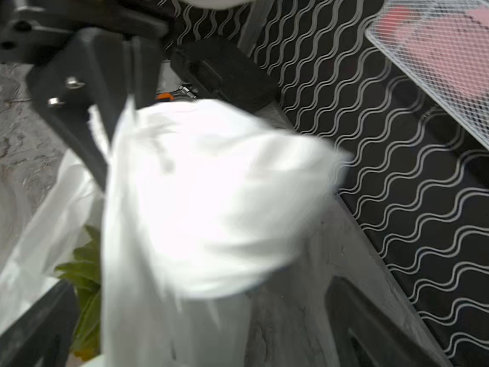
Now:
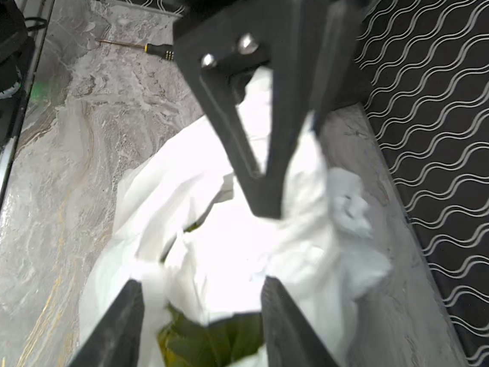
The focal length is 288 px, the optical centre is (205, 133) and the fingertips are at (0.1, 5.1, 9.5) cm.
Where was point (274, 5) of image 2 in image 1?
[76, 51]
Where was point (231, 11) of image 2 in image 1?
[55, 62]
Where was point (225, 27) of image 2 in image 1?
[54, 74]
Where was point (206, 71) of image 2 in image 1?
[57, 110]
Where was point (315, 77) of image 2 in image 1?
[127, 93]
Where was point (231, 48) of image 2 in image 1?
[63, 88]
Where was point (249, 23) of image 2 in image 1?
[66, 67]
